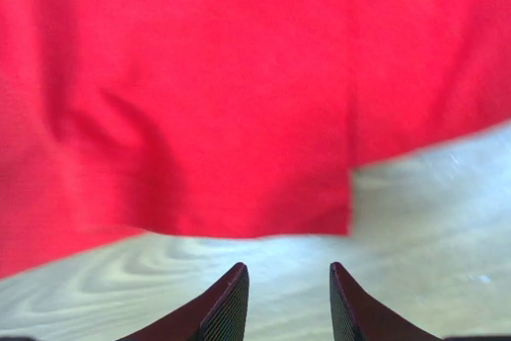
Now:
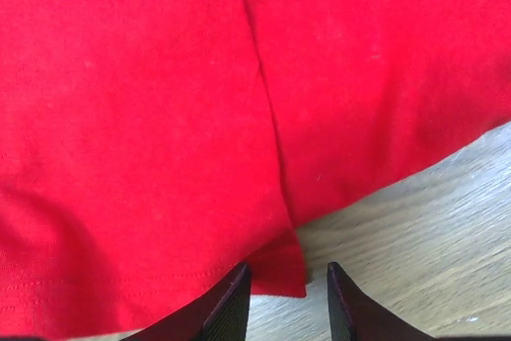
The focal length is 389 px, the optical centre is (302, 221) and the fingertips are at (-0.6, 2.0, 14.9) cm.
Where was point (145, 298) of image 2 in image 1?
[206, 212]
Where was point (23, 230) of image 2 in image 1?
[114, 131]
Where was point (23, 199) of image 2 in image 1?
[119, 104]
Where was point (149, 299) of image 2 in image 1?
[209, 214]
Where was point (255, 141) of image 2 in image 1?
[333, 87]
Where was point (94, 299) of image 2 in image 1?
[163, 203]
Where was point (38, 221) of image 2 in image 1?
[129, 126]
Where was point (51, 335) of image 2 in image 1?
[126, 222]
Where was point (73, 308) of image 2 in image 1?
[146, 204]
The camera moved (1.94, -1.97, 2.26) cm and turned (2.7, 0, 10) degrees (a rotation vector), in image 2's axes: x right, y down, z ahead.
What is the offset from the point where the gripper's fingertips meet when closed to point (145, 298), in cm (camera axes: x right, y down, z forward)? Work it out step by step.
Same point in image 1: (206, 212)
Lens distortion: small
Corrected for the turn = (206, 212) rotated by (-2.7, 0, -10) degrees = (207, 247)
Parallax in x = 207 - 145 = 62 px
Pixels from centre = 207 - 302 = -95 px
Depth = (focal length * move right - pixels from centre * move ahead) / parallax = (389 * 1.94 - (-95) * 2.26) / 62 = (754.66 - (-214.7)) / 62 = 969.36 / 62 = 15.6 cm
Right of the camera = (x - centre x) * depth / focal length = (145 - 302) * 15.6 / 389 = -6.3 cm
Down from the camera = (y - centre y) * depth / focal length = (298 - 221) * 15.6 / 389 = 3.1 cm
Offset = (right, down, depth) - fingertips = (-6.3, 3.1, 15.6) - (-0.6, 2.0, 14.9) = (-5.7, 1.1, 0.7) cm
Is that point where the fingertips would close? no
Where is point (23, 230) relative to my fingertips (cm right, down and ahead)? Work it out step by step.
Same point in image 1: (114, 131)
Lens distortion: small
Corrected for the turn = (114, 131) rotated by (-2.7, 0, -10) degrees = (104, 184)
Parallax in x = 104 - 23 = 81 px
Pixels from centre = 104 - 302 = -198 px
Depth = (focal length * move right - pixels from centre * move ahead) / parallax = (389 * 1.94 - (-198) * 2.26) / 81 = (754.66 - (-447.48)) / 81 = 1202.14 / 81 = 14.8 cm
Right of the camera: about -10.8 cm
Down from the camera: about 0.4 cm
Offset = (right, down, depth) - fingertips = (-10.8, 0.4, 14.8) - (-0.6, 2.0, 14.9) = (-10.2, -1.6, -0.1) cm
Is that point where the fingertips would close? no
